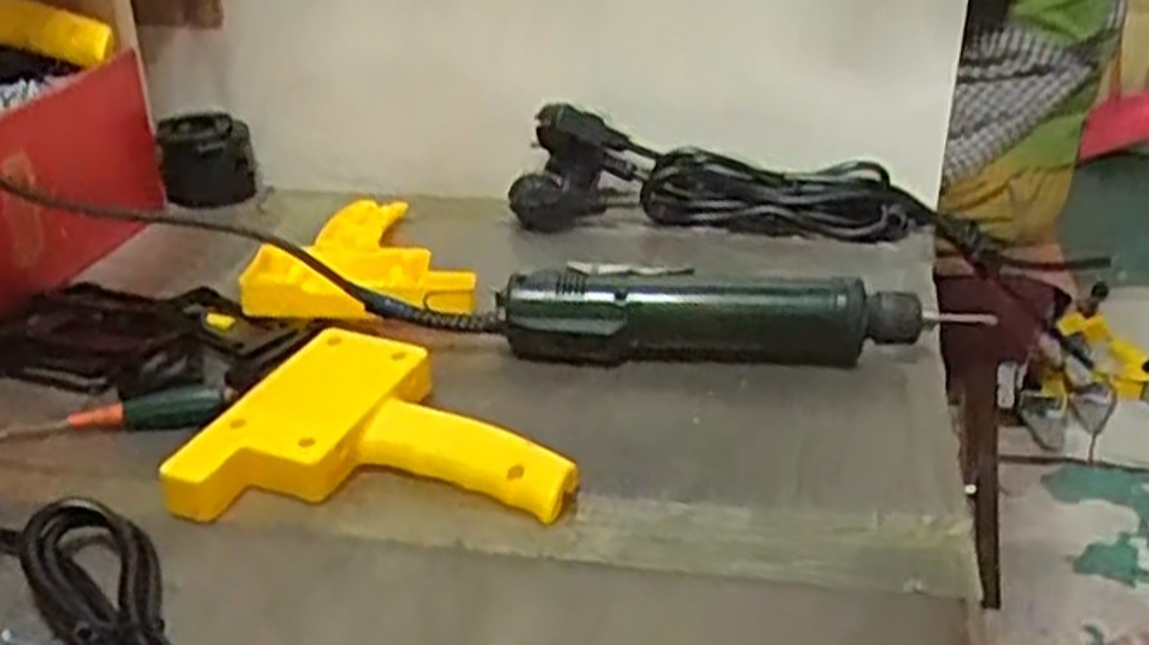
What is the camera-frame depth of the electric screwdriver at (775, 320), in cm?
58.9
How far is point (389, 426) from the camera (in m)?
0.499
